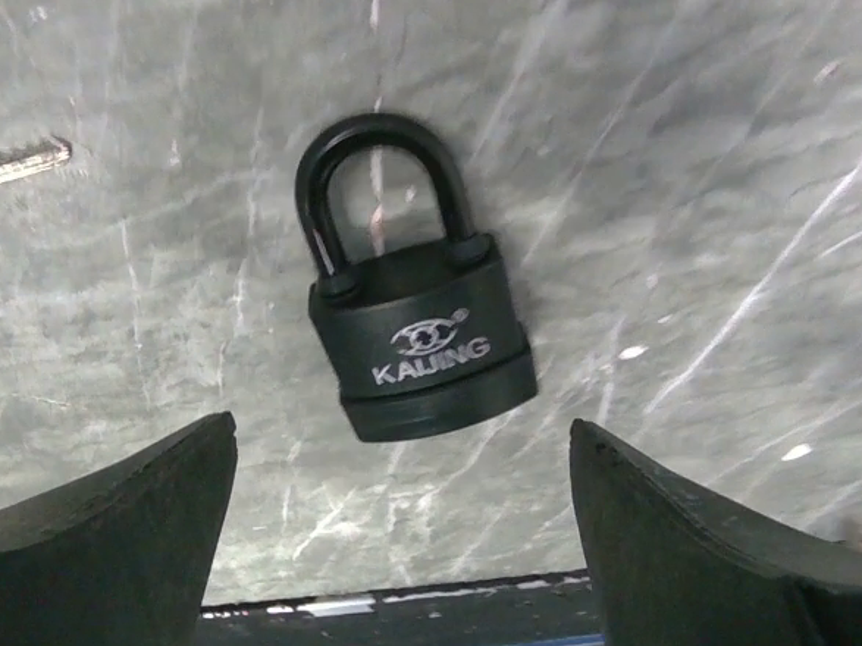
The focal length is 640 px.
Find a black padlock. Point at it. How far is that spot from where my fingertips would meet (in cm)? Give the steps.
Where the fingertips would meet: pixel (401, 431), depth ≈ 14.9 cm
Black padlock: pixel (408, 309), depth ≈ 15.8 cm
Ahead = object depth - fingertip depth = 15.8 - 14.9 = 0.9 cm
Right of the fingertips ≈ 0.2 cm
Down from the fingertips ≈ -2.9 cm
Distance = √(ahead² + right² + down²) = √(0.9² + 0.2² + (-2.9)²) = 3.0 cm
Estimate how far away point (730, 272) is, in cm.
19.7
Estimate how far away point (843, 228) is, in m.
0.192
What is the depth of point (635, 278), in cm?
19.4
